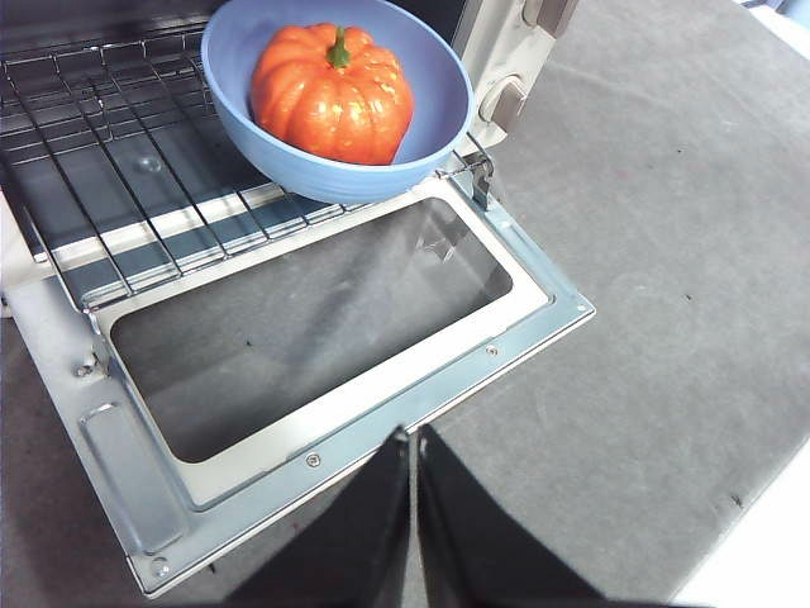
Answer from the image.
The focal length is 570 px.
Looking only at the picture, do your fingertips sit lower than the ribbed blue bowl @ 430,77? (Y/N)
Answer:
Y
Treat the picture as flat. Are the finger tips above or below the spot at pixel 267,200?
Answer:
below
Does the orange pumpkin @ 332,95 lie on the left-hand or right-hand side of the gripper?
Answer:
left
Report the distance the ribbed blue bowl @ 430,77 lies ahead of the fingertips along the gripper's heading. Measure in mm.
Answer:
254 mm
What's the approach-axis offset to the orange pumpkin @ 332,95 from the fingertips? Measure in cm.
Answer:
19.4 cm
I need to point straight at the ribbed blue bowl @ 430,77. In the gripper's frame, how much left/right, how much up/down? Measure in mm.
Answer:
10 mm right, then 78 mm up
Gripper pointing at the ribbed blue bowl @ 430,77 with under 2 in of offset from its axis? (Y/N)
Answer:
N
